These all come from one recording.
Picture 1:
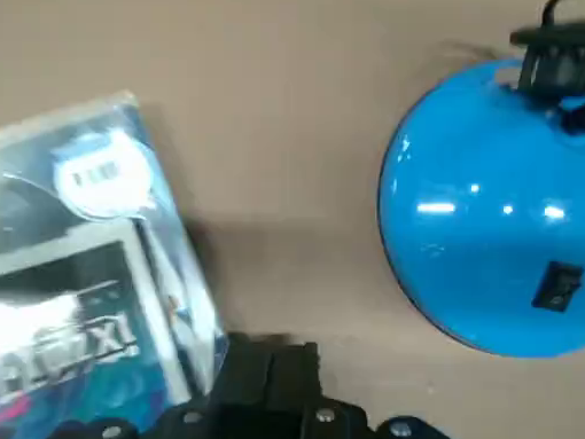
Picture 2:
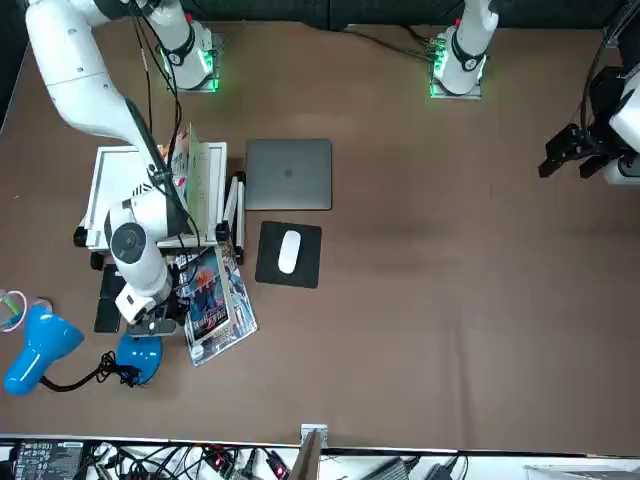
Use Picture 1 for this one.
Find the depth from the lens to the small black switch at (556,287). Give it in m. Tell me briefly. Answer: About 0.182 meters.
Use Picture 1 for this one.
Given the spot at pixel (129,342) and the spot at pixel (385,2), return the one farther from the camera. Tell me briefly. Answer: Farther: the spot at pixel (385,2)
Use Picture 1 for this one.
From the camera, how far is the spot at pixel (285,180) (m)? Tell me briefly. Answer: Estimated at 0.196 meters.
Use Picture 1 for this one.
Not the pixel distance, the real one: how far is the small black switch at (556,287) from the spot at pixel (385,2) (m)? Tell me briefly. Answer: It's about 0.149 meters.
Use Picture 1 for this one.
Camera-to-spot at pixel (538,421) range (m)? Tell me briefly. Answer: It's 0.201 meters away.
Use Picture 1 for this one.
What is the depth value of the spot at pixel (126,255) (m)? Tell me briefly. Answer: Close to 0.170 meters.
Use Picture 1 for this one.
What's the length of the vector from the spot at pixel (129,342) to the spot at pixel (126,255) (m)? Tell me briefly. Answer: About 0.033 meters apart.
